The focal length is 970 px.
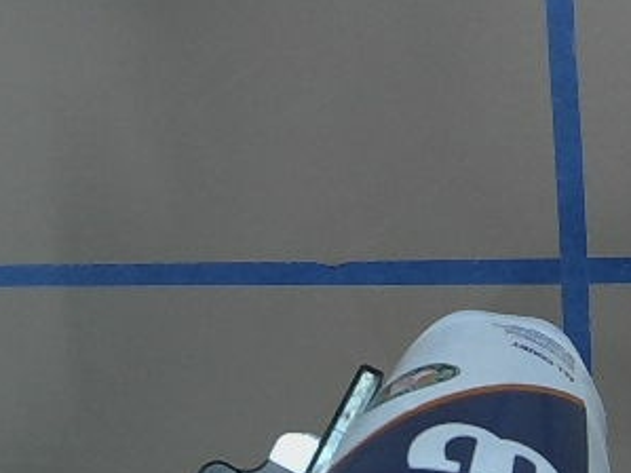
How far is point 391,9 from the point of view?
387 millimetres

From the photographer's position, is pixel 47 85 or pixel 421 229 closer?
pixel 421 229

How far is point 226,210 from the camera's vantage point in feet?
1.362

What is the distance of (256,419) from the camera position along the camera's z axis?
0.420 meters

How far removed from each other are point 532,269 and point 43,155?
8.72 inches

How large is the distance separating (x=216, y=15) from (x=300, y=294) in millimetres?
123

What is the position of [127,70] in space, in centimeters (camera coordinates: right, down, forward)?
(-8.2, -7.3, 42.2)

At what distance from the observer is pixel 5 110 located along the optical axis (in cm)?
44.2

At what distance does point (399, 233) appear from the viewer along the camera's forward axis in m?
0.394

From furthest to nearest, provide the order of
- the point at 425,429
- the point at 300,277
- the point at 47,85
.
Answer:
the point at 47,85
the point at 300,277
the point at 425,429

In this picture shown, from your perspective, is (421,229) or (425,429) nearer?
(425,429)

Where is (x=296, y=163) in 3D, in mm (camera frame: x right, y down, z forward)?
(-8, -30, 404)

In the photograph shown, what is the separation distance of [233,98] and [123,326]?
114mm

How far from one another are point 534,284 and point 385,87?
0.097 meters

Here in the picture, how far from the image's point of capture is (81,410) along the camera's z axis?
0.445m

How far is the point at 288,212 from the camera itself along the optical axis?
407mm

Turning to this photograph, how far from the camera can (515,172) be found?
37.9cm

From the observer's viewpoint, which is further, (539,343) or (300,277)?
(300,277)

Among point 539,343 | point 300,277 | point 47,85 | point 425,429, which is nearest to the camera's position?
point 425,429

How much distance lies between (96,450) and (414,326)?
16.1 centimetres

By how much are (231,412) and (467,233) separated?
12.9 cm

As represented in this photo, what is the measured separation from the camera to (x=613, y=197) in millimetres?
370

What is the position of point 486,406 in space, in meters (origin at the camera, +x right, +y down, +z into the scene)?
(0.033, 0.032, 0.188)
